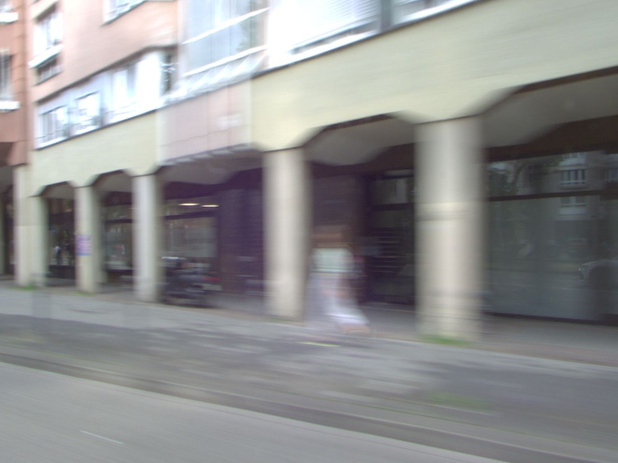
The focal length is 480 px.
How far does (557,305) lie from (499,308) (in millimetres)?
972

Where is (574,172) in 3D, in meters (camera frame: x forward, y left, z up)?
(11.56, -5.92, 1.26)

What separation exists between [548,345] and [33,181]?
1600cm

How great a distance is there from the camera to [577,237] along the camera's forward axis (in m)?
8.82

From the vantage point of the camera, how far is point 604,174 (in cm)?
859

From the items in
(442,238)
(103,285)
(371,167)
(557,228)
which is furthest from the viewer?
(103,285)

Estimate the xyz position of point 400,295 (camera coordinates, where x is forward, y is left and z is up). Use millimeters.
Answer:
(12658, -2320, -1581)

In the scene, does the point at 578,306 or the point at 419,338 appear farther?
the point at 578,306

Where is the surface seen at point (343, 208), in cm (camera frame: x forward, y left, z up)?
(1131, -78, 49)

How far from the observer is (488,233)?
969 cm

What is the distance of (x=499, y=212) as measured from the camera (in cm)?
958

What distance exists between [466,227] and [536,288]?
2.94 meters

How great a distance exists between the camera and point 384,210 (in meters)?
11.6

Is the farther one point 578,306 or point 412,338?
point 578,306

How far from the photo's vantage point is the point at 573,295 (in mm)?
8819

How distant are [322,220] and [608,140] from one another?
221 inches

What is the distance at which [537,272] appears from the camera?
9186 millimetres

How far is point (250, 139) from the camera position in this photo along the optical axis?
9.71m

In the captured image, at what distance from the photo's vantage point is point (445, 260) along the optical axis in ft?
24.0

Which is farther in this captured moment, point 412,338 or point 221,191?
point 221,191

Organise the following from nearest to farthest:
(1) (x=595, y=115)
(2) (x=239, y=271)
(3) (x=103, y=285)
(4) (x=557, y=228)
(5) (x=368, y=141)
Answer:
(1) (x=595, y=115) → (4) (x=557, y=228) → (5) (x=368, y=141) → (2) (x=239, y=271) → (3) (x=103, y=285)

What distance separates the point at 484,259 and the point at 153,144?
7.92m

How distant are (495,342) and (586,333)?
1.74 metres
